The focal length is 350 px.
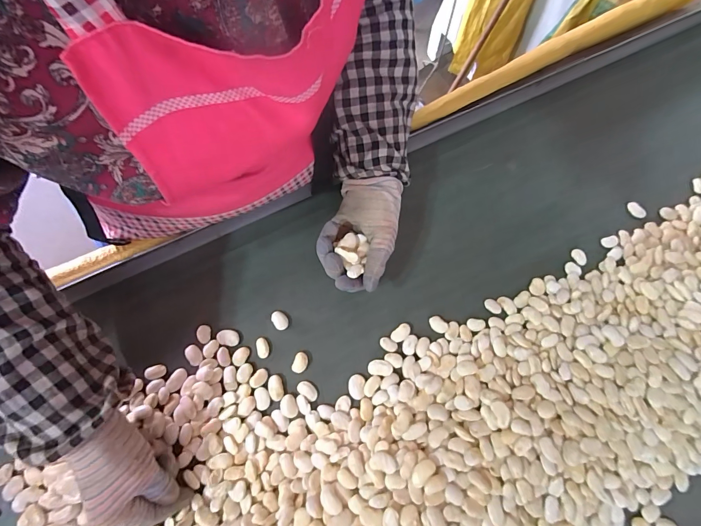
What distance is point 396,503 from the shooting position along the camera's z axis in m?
0.35

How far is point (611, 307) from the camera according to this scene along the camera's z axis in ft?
1.42

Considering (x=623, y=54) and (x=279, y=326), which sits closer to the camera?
(x=279, y=326)

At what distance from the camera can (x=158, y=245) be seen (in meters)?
0.43

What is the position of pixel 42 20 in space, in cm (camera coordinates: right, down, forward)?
(-14.1, -11.1, 15.8)

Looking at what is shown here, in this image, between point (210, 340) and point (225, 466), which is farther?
point (210, 340)

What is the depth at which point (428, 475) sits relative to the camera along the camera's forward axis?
355 mm

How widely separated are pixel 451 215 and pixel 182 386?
410mm

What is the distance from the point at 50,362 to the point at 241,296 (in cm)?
19.3

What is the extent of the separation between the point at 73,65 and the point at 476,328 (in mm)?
434

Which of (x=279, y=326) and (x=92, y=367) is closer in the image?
(x=92, y=367)

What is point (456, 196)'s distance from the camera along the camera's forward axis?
1.621 ft

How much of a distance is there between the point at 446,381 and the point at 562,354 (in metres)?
0.14

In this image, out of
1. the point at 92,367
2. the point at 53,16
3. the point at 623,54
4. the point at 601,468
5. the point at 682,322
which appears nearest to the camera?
the point at 53,16

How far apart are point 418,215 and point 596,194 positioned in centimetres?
26.0

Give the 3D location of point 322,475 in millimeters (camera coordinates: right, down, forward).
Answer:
(-30, 226, 369)

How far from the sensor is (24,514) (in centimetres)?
37.7

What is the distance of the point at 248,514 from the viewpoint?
1.200 feet

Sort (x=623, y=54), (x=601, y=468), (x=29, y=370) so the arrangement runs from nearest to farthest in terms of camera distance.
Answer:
(x=29, y=370), (x=601, y=468), (x=623, y=54)

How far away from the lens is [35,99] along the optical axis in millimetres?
176

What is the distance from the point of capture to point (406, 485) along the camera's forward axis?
360 millimetres

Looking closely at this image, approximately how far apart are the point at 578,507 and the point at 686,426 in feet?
0.52

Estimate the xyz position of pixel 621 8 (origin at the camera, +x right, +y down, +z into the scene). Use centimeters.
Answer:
(41.5, -38.8, 52.8)
